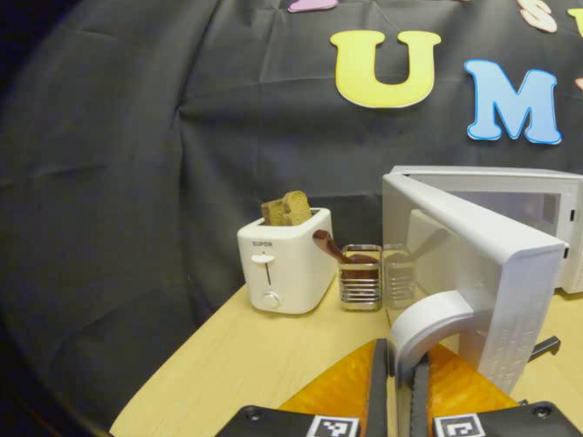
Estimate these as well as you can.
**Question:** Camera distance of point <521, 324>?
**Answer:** 3.0 in

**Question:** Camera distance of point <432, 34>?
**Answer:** 25.6 in

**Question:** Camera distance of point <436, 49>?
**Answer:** 25.8 in

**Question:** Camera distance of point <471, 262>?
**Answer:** 3.8 in

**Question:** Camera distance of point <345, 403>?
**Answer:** 3.2 in

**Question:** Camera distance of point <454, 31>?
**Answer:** 24.7 in

